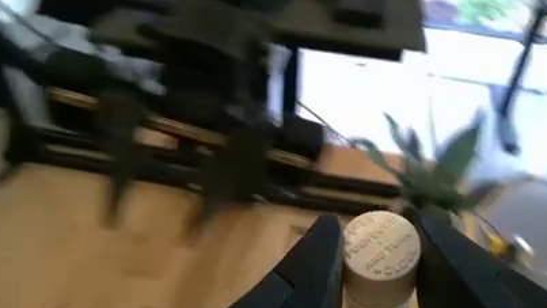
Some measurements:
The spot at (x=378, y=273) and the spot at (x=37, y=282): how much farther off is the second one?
roughly 0.525 m

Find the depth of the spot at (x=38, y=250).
roughly 0.658 m

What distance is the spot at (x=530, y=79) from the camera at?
roughly 3.024 m

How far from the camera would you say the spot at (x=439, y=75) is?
roughly 2.975 m

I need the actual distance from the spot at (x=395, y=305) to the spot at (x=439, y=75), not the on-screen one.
roughly 3.154 m

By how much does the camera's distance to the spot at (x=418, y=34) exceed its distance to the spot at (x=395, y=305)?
roughly 0.887 m

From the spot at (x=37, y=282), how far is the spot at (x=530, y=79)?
roughly 3.346 m

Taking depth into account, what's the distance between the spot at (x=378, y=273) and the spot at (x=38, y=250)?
roughly 0.673 m

